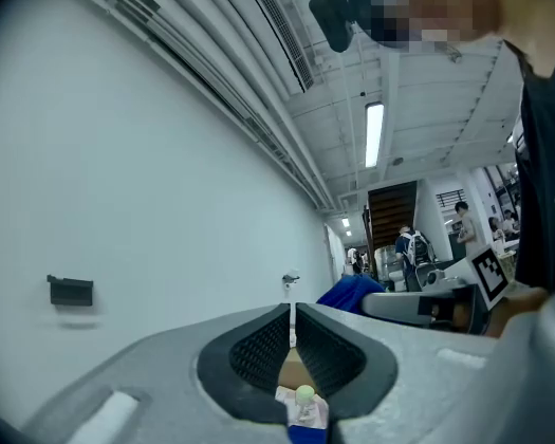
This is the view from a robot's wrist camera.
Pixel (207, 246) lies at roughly 991 millimetres from the camera.
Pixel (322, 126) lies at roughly 1904 millimetres from the camera.
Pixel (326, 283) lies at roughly 3336 millimetres from the camera.
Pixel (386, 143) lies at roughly 1890 millimetres from the camera.
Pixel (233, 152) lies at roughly 1471 millimetres from the camera.
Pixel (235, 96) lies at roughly 1248 millimetres from the camera.
